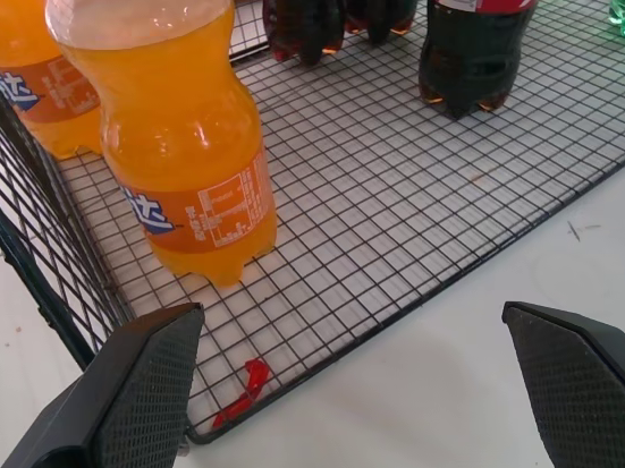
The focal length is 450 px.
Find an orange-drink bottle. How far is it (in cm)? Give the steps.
Pixel: (177, 147)
Endpoints: (102, 151), (259, 115)
Apparent size = sqrt((259 - 102)^2 + (151 - 115)^2) = 161 px
Physical size ≈ 6.1 cm
Distance from the camera = focal length * physical size / apparent size = 450 * 6.1 / 161 = 17.0 cm
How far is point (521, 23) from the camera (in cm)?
24.2
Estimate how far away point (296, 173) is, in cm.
27.1
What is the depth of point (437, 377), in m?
0.182
